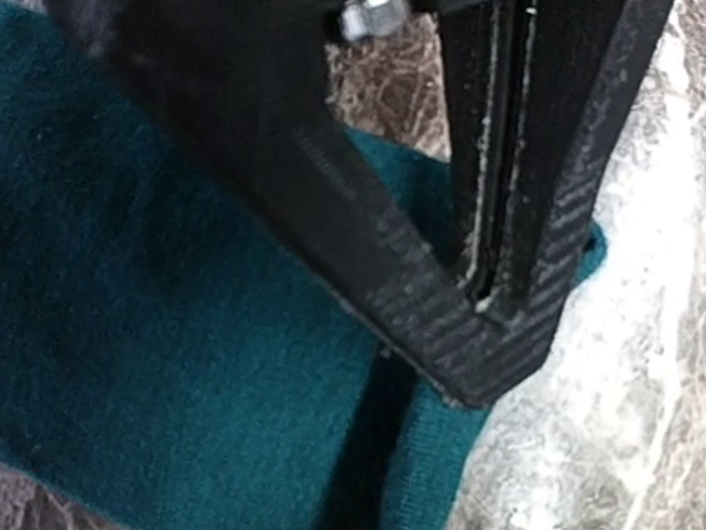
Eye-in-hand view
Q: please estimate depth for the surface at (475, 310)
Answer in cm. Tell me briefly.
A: The depth of the surface at (475, 310) is 7.7 cm.
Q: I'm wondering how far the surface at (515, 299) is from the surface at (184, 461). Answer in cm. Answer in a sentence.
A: The real-world distance between the surface at (184, 461) and the surface at (515, 299) is approximately 6.3 cm.
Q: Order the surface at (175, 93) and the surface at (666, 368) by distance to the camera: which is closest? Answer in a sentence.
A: Between the surface at (175, 93) and the surface at (666, 368), the one that comes first in depth is the surface at (175, 93).
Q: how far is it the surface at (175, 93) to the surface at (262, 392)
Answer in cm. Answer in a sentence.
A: As the crow flies, the surface at (175, 93) to the surface at (262, 392) is 7.5 cm.
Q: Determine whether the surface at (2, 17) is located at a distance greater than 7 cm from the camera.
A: Yes.
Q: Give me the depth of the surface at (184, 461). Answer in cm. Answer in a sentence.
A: The surface at (184, 461) lies at roughly 10.4 cm from the camera.
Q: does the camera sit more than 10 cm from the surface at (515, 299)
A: No.
